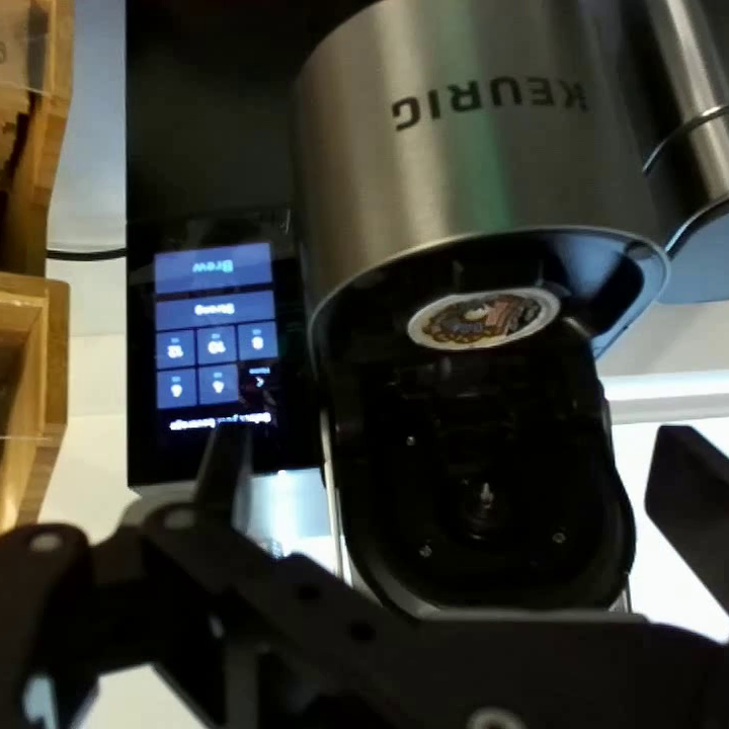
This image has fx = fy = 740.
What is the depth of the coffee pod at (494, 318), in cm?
25.0
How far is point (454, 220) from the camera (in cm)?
20.2
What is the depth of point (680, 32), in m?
0.388
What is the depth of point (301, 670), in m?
0.084
